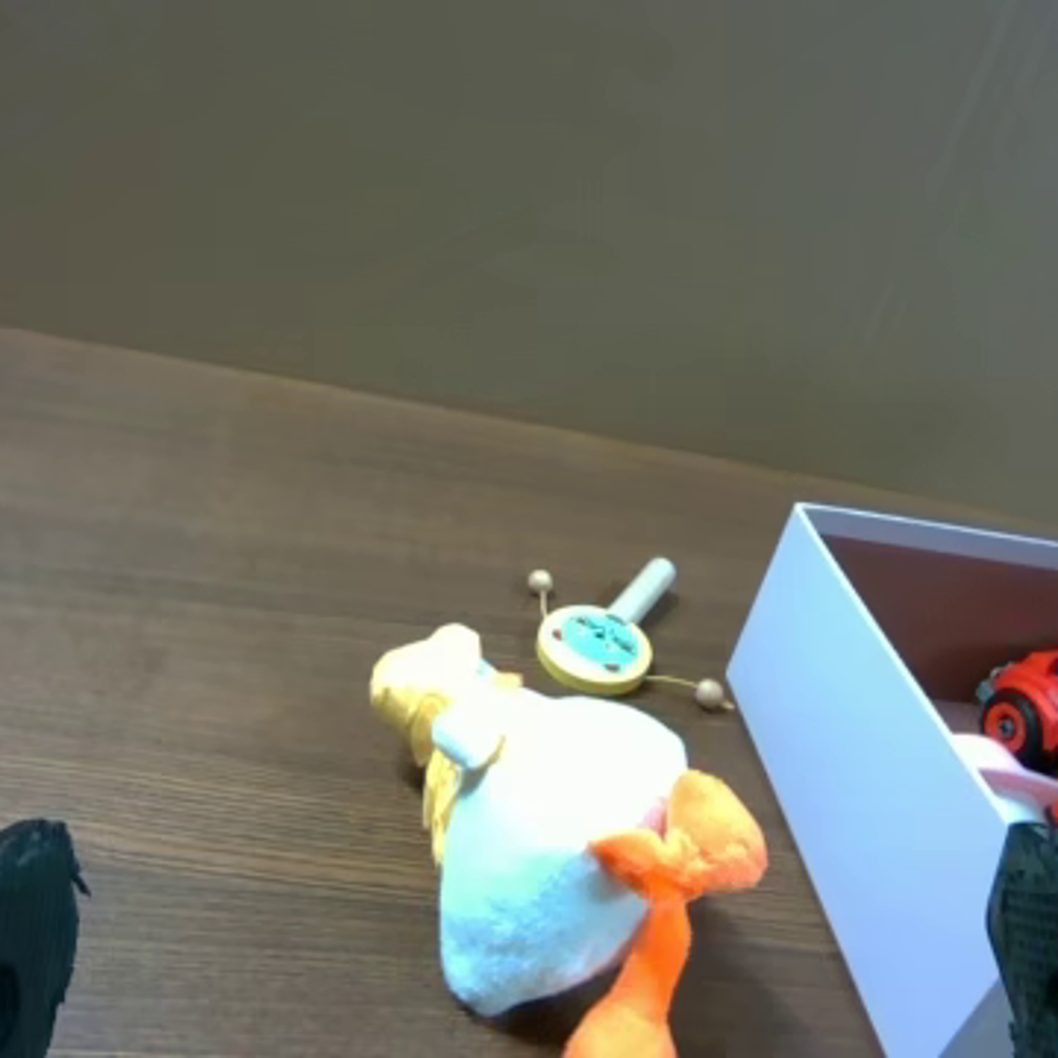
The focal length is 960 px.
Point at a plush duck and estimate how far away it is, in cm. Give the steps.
Position in the image: (586, 836)
Edge pixels: (459, 997), (602, 700)
Apparent span = √((602 - 459)² + (997 - 700)²) = 330 px
True span ≈ 8.9 cm
Depth = focal length · true span / apparent span = 960 · 8.9 / 330 = 25.9 cm
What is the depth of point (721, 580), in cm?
50.2
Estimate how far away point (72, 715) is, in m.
0.32
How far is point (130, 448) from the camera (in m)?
0.49
